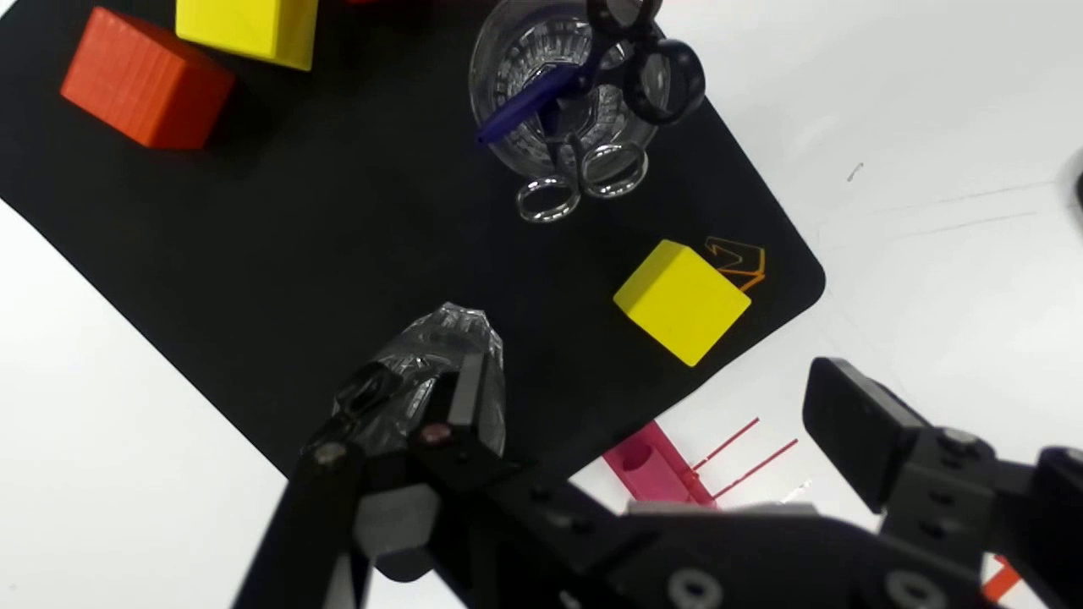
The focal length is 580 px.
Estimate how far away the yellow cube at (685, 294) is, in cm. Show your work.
Physical span ~ 4.9 cm
Endpoints: (651, 335), (711, 266)
Span in pixels = sqrt((711 - 651)**2 + (335 - 266)**2) = 91 px
Depth = focal length * physical span / span in pixels = 580 * 4.9 / 91 = 31.2 cm
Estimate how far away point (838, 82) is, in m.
0.34
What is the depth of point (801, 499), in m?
0.41
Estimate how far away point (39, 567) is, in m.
0.43
